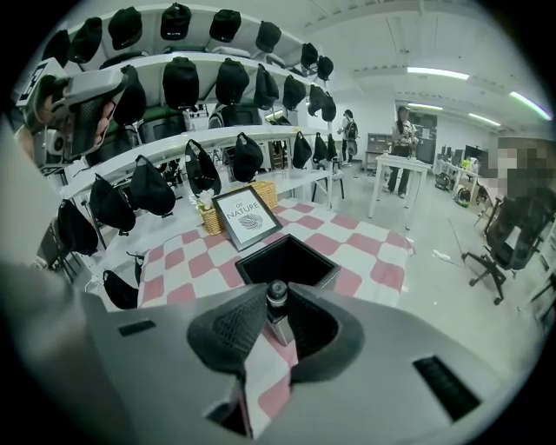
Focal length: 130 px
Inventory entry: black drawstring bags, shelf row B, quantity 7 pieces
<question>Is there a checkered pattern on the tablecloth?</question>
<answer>Yes, pink and white.</answer>
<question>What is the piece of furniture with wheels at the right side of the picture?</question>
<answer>It is a dark office chair.</answer>
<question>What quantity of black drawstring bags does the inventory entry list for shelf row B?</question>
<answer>The entry lists 7 pieces.</answer>
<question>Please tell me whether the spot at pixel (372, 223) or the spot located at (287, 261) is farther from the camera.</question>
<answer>The spot at pixel (372, 223), I'd say.</answer>
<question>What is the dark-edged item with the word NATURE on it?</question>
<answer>It is a framed sign or picture.</answer>
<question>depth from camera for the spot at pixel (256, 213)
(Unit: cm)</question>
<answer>Estimated at 40.9 cm.</answer>
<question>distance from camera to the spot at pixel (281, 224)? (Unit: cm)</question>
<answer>Depth: 40.3 cm.</answer>
